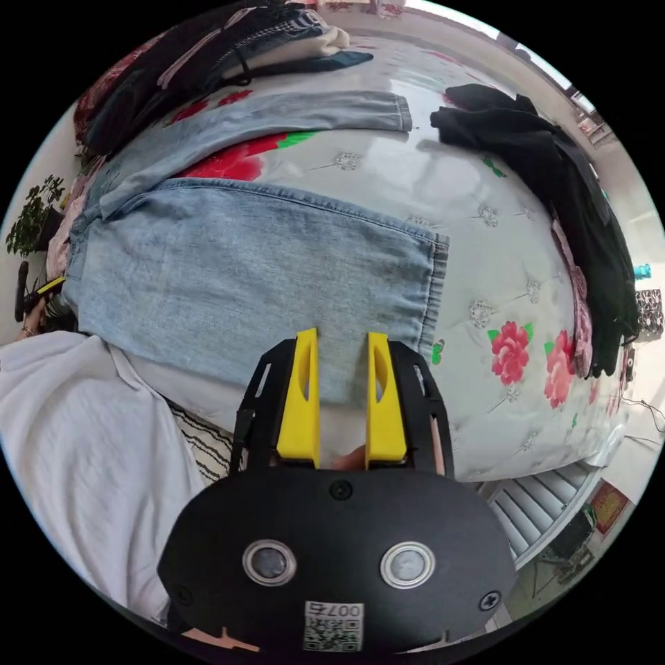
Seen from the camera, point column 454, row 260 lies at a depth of 0.144 m.
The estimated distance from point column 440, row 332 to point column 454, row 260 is 0.067 m.
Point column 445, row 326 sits 0.145 m from the camera.
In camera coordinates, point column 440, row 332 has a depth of 0.145 m.
